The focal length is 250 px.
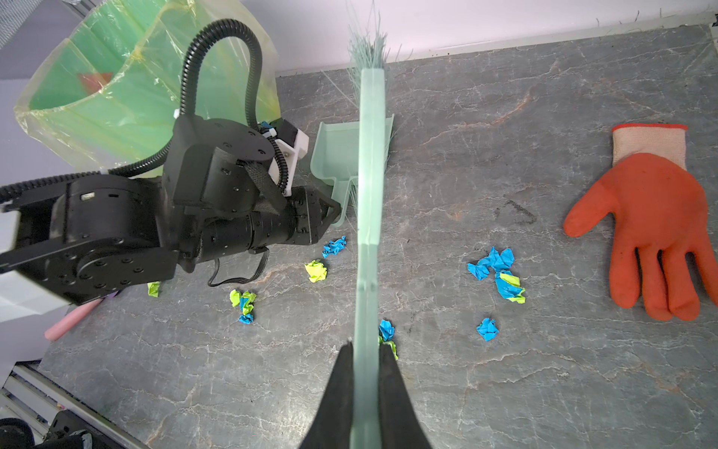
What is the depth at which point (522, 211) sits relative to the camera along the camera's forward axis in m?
0.340

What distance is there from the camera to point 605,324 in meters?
0.275

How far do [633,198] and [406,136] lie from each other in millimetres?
300

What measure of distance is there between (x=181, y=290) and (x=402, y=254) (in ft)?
1.398

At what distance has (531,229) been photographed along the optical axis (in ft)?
1.080

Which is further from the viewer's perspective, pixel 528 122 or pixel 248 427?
pixel 528 122

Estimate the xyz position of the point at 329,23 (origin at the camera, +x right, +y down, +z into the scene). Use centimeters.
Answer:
(-7.0, -36.9, 51.4)

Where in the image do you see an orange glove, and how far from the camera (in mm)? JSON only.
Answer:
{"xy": [653, 217], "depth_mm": 275}

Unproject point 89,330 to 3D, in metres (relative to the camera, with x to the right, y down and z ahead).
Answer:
(-0.560, 0.219, 0.515)

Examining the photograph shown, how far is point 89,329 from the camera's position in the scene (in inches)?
20.31

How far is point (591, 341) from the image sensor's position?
0.895ft

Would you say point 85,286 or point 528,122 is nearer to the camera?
point 85,286

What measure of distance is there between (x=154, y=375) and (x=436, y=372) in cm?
47.0

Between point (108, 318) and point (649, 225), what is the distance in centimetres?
88.3

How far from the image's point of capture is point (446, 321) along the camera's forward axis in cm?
32.2

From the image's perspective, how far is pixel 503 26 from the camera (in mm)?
453

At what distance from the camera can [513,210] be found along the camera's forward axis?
1.131ft

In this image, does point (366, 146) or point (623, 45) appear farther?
point (623, 45)
